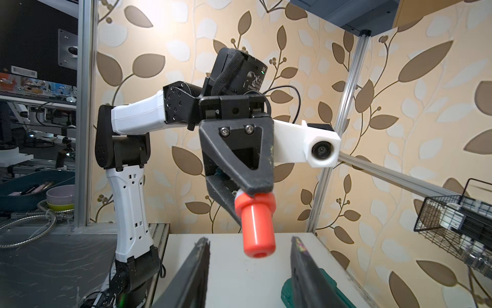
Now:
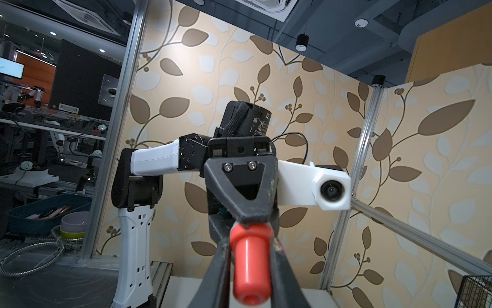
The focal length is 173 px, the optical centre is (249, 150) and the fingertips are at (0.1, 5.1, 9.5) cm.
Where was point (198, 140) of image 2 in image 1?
[185, 89]
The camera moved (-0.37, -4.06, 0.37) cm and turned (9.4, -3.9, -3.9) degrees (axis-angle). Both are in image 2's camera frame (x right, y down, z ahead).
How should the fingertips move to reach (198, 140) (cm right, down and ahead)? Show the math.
Match in image 1: (185, 89)
Lens distortion: small, but non-square pixels can throw off triangulation
Estimated depth ~ 26.9 cm
Right of the camera = (x - centre x) * depth / focal length = (198 - 249) * 26.9 / 173 = -7.9 cm
Down from the camera = (y - centre y) * depth / focal length = (140 - 150) * 26.9 / 173 = -1.6 cm
Offset = (right, down, depth) - fingertips = (-7.9, -1.6, 26.9) - (0.1, 5.1, 9.5) = (-8.0, -6.7, 17.4) cm
If I closed now, would that point be between the fingertips? no
